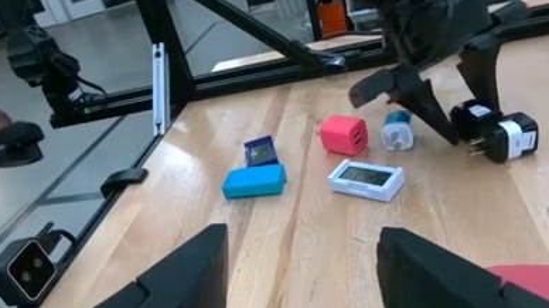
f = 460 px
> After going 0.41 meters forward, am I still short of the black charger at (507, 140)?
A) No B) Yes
A)
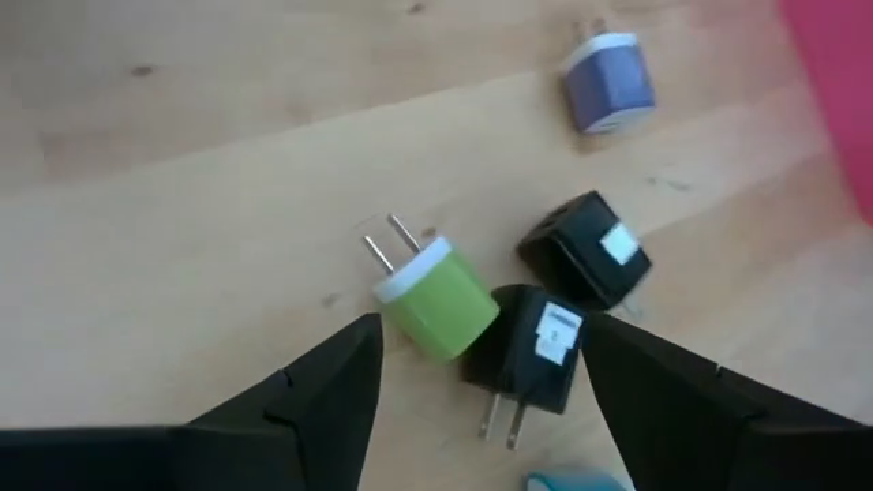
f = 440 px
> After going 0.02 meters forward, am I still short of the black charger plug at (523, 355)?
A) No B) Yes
B)
